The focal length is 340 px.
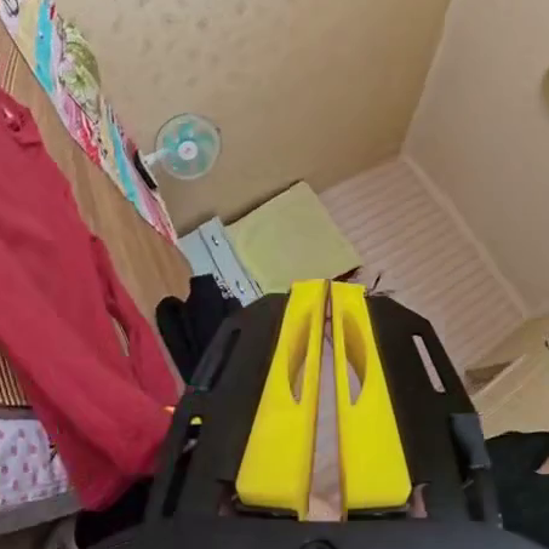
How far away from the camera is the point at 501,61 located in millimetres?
2056

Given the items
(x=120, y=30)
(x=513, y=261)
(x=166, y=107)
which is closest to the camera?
(x=120, y=30)

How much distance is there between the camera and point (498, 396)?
171.5 centimetres

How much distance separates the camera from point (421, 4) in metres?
2.035

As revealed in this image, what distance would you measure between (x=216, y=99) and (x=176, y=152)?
0.498 m

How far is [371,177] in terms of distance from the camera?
3764 mm

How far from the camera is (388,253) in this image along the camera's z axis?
11.256 feet

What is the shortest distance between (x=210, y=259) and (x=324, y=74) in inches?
69.75

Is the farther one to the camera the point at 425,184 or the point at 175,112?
the point at 425,184

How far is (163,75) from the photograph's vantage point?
5.815 ft

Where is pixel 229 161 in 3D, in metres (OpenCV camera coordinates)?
(-0.376, -0.898, 2.687)

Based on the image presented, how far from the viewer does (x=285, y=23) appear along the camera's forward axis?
5.989 feet

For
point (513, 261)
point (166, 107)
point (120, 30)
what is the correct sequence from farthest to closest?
1. point (513, 261)
2. point (166, 107)
3. point (120, 30)

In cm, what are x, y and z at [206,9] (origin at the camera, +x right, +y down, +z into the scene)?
(-42.1, -141.8, 153.5)

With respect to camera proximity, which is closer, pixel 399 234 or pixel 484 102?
pixel 484 102

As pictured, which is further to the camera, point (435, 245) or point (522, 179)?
point (435, 245)

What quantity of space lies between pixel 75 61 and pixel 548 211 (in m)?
3.405

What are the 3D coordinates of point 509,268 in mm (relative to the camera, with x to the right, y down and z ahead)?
(2457, -89, 3050)

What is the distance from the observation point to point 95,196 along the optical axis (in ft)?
3.155

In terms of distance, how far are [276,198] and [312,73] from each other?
127.9cm

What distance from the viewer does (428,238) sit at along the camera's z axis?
345.4cm

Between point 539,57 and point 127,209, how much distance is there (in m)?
2.845

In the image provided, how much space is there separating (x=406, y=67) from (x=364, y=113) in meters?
0.592
